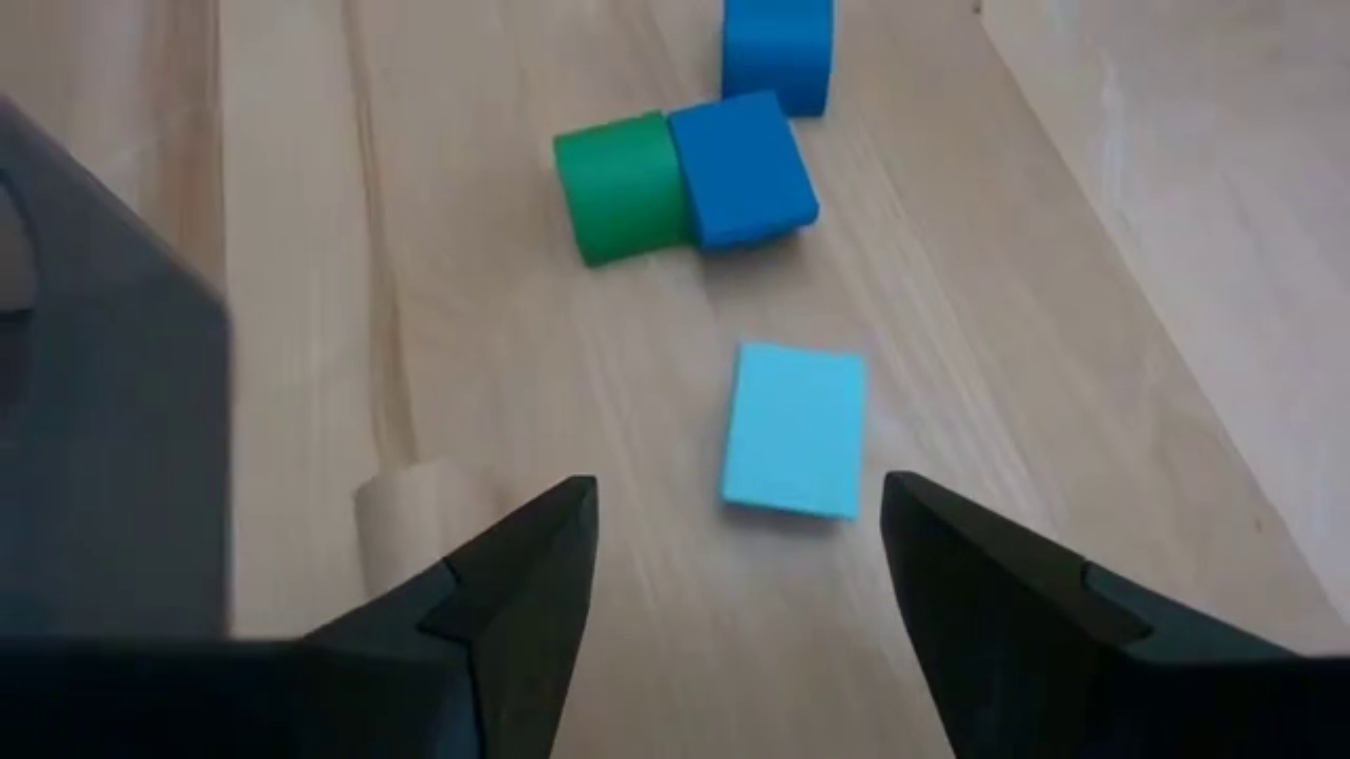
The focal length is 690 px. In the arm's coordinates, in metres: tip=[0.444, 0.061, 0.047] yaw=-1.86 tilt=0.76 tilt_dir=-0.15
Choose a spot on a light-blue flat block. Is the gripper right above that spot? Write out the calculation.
Light-blue flat block: pixel (796, 431)
Going straight down, the gripper lands at: (755, 549)
Error right in the image ≈ 0.010 m
Error up in the image ≈ 0.023 m
Image right, in the arm's axes = (cos(yaw), sin(yaw)) = (cos(-1.86), sin(-1.86)) = (-0.285, -0.958)
Image up, in the arm's axes = (-sin(yaw), cos(yaw)) = (0.958, -0.285)
Move = error right × image right + error up × image up = 0.010 × (-0.285, -0.958) + 0.023 × (0.958, -0.285) = (0.019, -0.016) m
New position = tip + move = (0.444, 0.061) + (0.019, -0.016) = (0.463, 0.045) m
Length of the move = √(0.019² + (-0.016)²) = 0.025 m
Lined up (within 0.02 m)? 0.025 ≥ 0.02, so no
